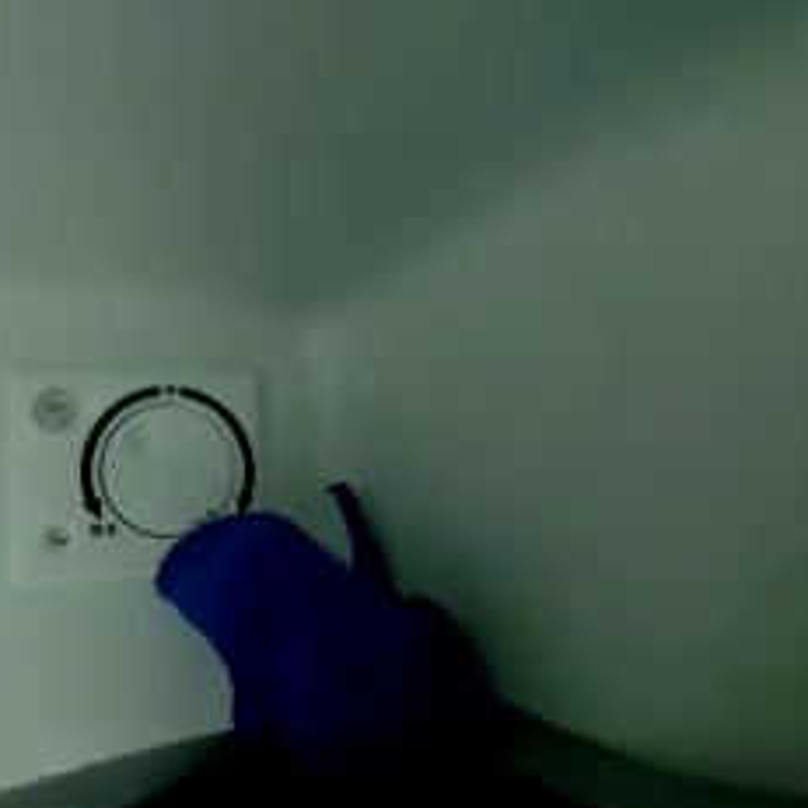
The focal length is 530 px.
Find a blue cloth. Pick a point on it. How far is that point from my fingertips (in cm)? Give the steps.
Where the fingertips would meet: pixel (372, 697), depth ≈ 11.0 cm
Blue cloth: pixel (278, 624), depth ≈ 9.6 cm
Forward = object depth - fingertip depth = 9.6 - 11.0 = -1.4 cm
Right of the fingertips ≈ -1.9 cm
Down from the fingertips ≈ -2.1 cm
Straight-line distance = sqrt(forward^2 + right^2 + down^2) = sqrt((-1.4)^2 + (-1.9)^2 + (-2.1)^2) = 3.2 cm
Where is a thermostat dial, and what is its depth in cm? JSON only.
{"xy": [166, 466], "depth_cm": 13.2}
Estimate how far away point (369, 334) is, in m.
0.137
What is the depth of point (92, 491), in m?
0.125
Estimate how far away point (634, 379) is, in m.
0.072
